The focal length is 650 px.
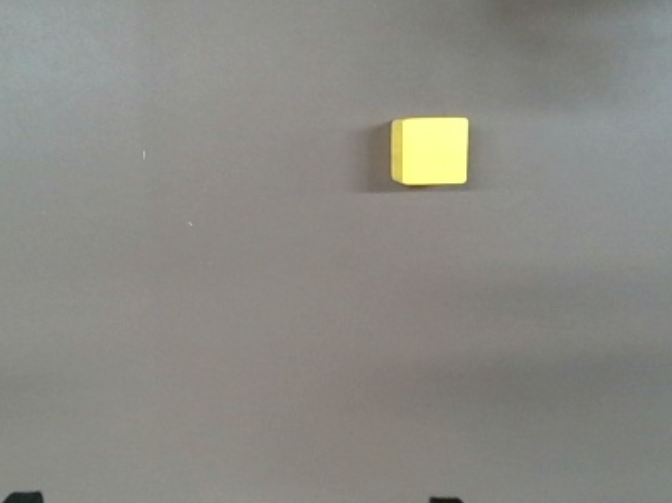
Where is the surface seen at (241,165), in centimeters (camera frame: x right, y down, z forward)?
(-7.8, -7.0, 53.6)

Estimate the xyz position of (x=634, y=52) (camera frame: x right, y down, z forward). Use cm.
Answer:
(23.9, -16.0, 54.8)

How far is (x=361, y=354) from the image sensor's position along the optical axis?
574mm

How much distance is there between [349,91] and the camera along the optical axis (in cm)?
53.4

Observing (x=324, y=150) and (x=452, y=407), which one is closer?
(x=324, y=150)

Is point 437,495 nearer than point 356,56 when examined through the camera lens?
No

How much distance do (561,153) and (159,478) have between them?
453 mm

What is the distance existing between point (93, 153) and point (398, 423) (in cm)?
35.3

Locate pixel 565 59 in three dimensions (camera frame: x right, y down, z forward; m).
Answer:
(0.183, -0.154, 0.544)

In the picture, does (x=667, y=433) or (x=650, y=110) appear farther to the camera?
(x=667, y=433)

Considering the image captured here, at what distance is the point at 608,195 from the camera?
568mm

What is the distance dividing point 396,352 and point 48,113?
355 millimetres

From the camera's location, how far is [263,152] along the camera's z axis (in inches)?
21.10

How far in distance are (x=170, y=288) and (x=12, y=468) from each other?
0.748 feet

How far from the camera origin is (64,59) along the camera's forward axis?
509mm

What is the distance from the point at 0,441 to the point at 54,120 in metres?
0.292

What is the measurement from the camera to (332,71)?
52.9cm

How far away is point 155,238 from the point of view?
540mm

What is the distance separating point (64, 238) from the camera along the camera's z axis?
0.533m

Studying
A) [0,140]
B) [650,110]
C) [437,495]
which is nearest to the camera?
[0,140]

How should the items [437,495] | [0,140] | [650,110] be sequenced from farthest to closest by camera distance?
[437,495] → [650,110] → [0,140]

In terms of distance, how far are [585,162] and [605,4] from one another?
12.4cm

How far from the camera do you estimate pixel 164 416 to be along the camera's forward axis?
56.8 cm
